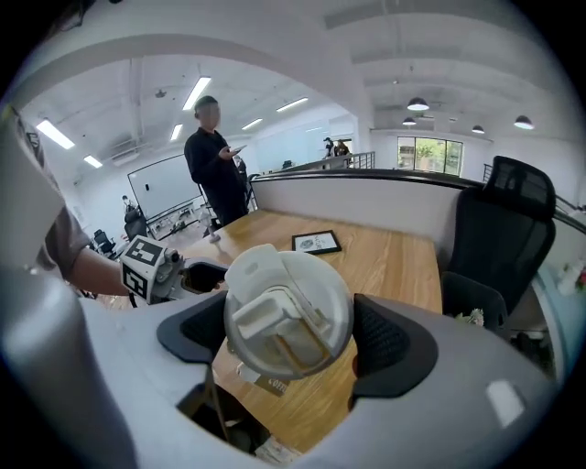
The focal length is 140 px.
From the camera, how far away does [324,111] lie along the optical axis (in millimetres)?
3827

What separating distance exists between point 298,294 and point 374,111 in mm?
7422

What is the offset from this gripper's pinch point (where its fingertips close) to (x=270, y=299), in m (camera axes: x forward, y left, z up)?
(-0.038, 0.004, 0.016)

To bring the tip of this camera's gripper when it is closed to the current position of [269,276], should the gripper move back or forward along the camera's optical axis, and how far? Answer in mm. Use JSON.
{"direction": "back", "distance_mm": 29}

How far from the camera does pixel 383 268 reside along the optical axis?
0.42 m

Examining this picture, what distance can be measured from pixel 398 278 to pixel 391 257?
0.323ft

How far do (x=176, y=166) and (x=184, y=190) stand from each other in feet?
1.66

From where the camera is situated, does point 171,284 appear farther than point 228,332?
Yes

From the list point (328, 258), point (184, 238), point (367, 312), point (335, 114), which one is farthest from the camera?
point (335, 114)

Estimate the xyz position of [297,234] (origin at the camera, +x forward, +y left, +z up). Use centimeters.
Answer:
(68.9, -2.7, -3.0)

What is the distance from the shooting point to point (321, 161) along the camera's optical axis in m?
2.01

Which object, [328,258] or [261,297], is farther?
[328,258]

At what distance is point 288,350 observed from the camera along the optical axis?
0.06 metres

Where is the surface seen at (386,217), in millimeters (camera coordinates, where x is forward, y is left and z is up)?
(593, -464, 56)

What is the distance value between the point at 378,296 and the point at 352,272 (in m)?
0.12

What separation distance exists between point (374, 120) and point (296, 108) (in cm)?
340.5

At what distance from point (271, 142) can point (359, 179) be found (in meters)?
6.01

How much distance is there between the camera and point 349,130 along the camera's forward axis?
390.1 centimetres

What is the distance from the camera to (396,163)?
15.762 ft

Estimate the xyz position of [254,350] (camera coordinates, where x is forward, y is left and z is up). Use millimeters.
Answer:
(61, 21, -68)

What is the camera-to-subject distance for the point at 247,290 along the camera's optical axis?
7.4 centimetres

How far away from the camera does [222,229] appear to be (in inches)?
37.07

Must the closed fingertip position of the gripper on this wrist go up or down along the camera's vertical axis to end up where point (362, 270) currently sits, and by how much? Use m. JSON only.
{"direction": "down", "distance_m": 0.090}

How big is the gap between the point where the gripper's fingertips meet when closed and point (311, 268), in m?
0.04

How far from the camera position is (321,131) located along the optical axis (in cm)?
422.1

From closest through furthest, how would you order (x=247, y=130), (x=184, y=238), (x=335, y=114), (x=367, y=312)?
(x=367, y=312)
(x=184, y=238)
(x=335, y=114)
(x=247, y=130)

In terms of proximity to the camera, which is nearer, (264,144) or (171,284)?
(171,284)
